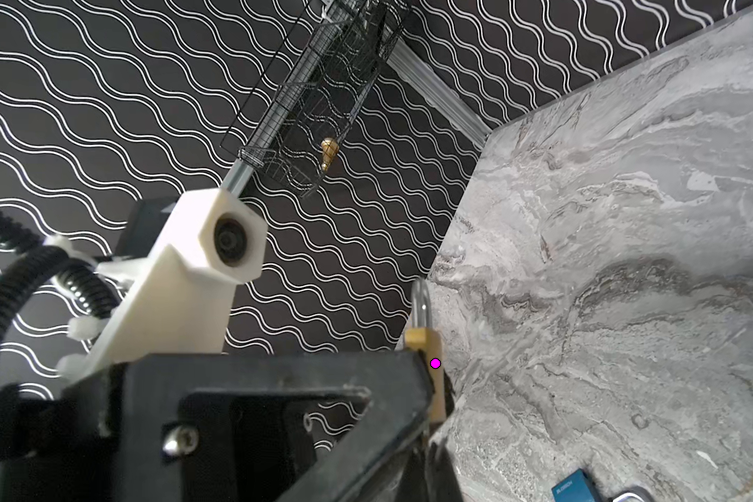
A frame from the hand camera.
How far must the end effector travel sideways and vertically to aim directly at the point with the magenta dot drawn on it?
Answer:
right: 0.1 in and up: 0.7 in
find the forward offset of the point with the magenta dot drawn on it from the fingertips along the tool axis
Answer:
0.7 in
